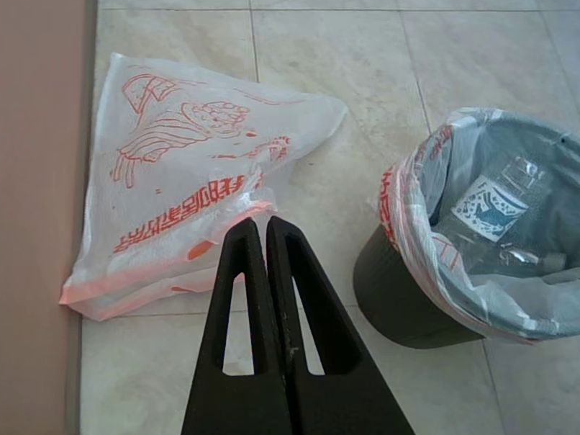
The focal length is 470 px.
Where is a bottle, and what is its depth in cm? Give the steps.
Location: (503, 193)
Edges: (468, 187), (511, 226)
Size in the image = √((511 − 468)² + (226 − 187)²) = 58 px
Physical size ≈ 6.3 cm
Distance = focal length × physical size ÷ size in the image = 470 × 6.3 ÷ 58 = 51.1 cm
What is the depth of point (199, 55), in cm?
89.7
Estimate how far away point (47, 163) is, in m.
0.538
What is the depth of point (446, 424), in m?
0.683
